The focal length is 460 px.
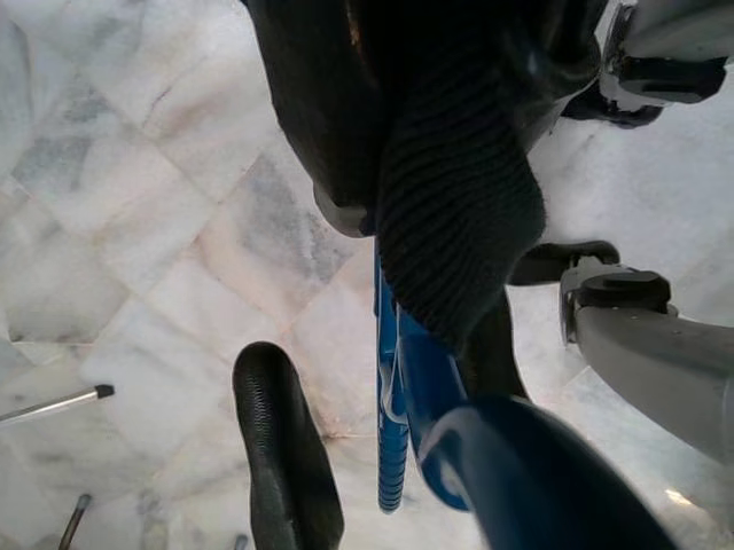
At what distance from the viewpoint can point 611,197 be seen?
68.7 cm

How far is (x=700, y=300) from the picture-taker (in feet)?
2.330

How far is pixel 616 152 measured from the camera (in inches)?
26.36

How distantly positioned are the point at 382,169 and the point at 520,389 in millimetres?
75

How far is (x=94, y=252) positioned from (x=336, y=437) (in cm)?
59.2

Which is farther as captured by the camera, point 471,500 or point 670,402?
point 670,402

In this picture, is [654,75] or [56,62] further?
[56,62]

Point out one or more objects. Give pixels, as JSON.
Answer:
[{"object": "blue hanger", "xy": [388, 424]}]

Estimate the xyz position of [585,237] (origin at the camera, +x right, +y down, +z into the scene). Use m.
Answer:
(0.339, -0.071, 0.710)

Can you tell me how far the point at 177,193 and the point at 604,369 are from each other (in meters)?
0.737

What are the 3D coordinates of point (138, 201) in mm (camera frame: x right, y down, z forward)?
(-421, -150, 830)

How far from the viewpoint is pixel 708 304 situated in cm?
71.1

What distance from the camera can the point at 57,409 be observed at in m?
0.890

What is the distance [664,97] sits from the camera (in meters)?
0.390

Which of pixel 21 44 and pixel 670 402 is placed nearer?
pixel 670 402

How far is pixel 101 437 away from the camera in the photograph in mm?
989

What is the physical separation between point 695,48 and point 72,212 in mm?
956

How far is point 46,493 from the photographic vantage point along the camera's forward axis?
1055 millimetres
